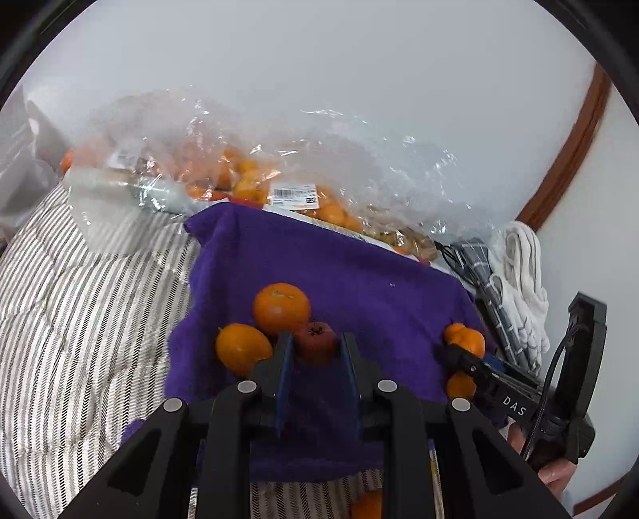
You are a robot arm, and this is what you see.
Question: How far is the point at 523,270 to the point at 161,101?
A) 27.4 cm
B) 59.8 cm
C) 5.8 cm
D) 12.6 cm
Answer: B

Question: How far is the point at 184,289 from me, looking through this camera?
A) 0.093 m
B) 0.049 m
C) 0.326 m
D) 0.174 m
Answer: D

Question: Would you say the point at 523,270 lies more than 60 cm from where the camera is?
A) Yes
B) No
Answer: B

